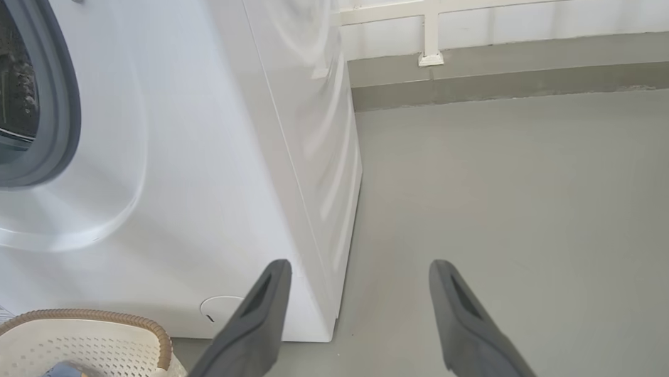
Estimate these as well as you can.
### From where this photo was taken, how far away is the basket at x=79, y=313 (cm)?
41.9 cm

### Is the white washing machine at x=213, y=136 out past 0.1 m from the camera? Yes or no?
yes

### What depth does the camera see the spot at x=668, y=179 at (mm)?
588 mm

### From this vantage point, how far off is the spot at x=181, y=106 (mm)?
252 mm

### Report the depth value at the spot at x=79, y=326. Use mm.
430 mm

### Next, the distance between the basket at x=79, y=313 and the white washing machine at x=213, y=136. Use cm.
32.8 cm

